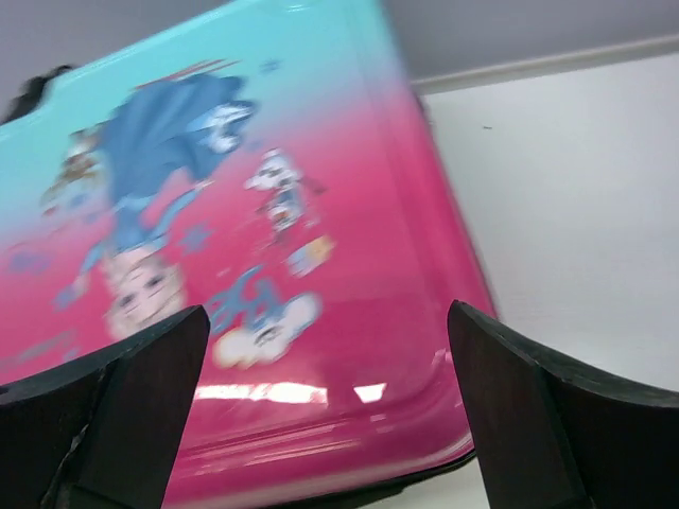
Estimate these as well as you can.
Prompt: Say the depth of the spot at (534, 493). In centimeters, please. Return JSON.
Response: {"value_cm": 8.5}

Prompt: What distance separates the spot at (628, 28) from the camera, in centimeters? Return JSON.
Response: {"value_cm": 44.7}

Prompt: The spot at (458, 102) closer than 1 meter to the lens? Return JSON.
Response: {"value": true}

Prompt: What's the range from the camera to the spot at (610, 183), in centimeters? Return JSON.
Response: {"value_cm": 39.4}

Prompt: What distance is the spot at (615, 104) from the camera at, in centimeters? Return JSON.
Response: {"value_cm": 42.9}

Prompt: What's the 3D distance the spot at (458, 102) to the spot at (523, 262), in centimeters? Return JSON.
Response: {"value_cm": 21.2}

